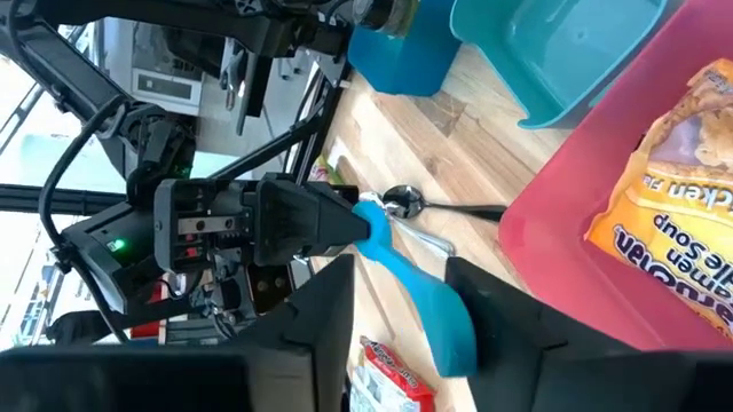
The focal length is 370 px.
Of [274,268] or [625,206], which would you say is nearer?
[625,206]

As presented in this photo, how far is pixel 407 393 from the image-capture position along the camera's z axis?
14.74 inches

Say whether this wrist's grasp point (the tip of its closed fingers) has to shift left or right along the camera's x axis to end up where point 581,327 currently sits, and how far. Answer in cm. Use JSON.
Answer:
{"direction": "right", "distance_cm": 2.6}

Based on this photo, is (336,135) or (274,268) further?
(336,135)

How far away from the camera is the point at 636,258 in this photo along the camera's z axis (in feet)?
0.665

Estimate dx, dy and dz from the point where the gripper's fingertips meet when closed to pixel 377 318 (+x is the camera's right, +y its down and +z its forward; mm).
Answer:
(3, 125, 375)

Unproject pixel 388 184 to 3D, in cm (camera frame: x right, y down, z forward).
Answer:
(2.9, -3.0, 48.5)

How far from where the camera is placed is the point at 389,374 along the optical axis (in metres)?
0.401

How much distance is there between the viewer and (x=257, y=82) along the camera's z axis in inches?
40.70

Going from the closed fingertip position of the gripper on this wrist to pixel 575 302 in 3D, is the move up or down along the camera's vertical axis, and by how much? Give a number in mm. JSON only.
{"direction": "down", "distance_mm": 38}

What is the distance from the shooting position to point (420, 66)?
38.3 cm

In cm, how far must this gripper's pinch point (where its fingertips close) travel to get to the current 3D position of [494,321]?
4.0

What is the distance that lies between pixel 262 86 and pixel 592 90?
3.248 ft

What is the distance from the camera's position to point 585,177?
22.7 centimetres

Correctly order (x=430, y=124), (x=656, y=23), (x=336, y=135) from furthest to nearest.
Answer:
1. (x=336, y=135)
2. (x=430, y=124)
3. (x=656, y=23)

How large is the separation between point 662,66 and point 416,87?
9.57 inches

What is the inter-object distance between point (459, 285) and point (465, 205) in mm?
281

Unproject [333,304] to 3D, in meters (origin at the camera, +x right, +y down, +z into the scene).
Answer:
(-0.007, 0.019, 0.074)

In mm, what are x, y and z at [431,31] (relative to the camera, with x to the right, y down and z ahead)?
(63, -172, 362)

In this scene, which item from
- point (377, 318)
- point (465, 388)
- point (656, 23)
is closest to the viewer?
point (656, 23)

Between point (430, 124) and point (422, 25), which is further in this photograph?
point (430, 124)

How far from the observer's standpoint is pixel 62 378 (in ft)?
0.115

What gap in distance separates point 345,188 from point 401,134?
153mm

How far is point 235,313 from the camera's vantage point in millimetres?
283

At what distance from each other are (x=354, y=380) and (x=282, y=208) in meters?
0.295

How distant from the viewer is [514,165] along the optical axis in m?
0.316

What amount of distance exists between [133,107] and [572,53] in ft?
1.191
